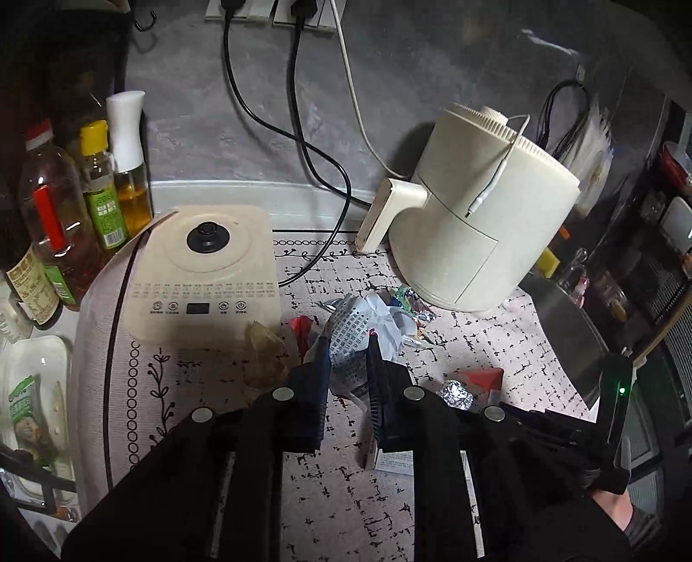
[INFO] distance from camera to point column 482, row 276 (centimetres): 30.9
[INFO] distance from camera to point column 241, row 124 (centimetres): 31.1
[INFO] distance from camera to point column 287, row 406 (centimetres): 7.3
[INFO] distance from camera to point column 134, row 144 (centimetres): 22.1
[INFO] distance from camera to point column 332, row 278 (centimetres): 35.4
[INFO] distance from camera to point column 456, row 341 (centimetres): 33.2
